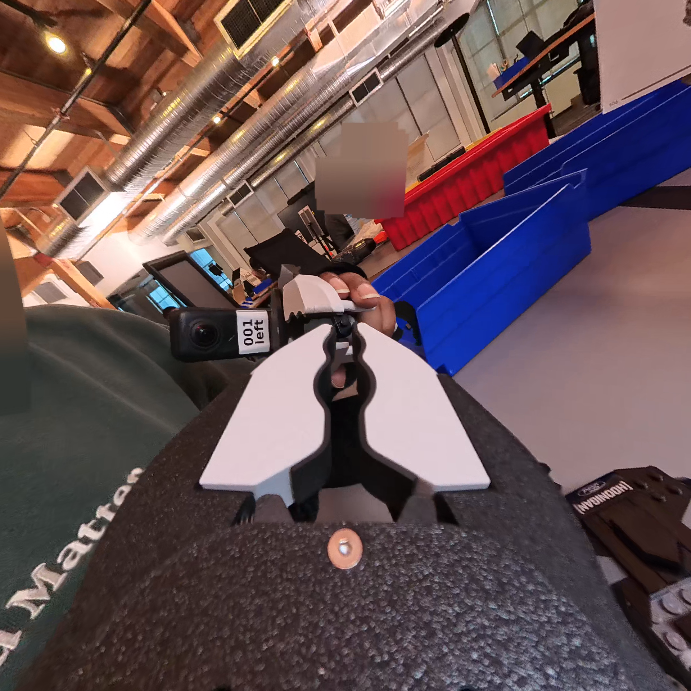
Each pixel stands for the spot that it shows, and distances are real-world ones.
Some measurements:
Q1. What is the direct line distance between the spot at (308, 301) and the spot at (496, 499)?
A1. around 12 cm

Q2. What is the direct line distance between the spot at (131, 251) and the spot at (207, 147)?
A2. around 217 cm

Q3. What is the direct line distance between the spot at (169, 83) and the spot at (77, 205)?
A3. around 179 cm

